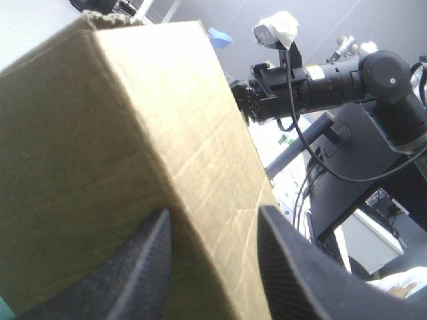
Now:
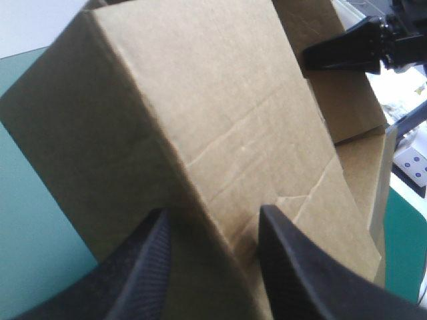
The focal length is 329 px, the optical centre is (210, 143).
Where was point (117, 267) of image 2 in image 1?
on the gripper
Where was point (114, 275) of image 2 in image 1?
on the gripper
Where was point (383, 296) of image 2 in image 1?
on the gripper
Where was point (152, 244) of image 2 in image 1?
on the gripper
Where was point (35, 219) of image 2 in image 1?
out of view
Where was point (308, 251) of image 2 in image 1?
on the gripper
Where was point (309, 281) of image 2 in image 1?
on the gripper
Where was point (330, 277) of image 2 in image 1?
on the gripper
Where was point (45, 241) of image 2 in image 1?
out of view
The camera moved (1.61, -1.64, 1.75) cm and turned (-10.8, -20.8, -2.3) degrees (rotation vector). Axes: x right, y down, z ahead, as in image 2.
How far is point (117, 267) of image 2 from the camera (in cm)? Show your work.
In image 1: it moves with the camera, so can't triangulate
Estimated depth ≈ 7.9 cm
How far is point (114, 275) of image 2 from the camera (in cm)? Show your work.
In image 1: it moves with the camera, so can't triangulate
Estimated depth ≈ 7.6 cm
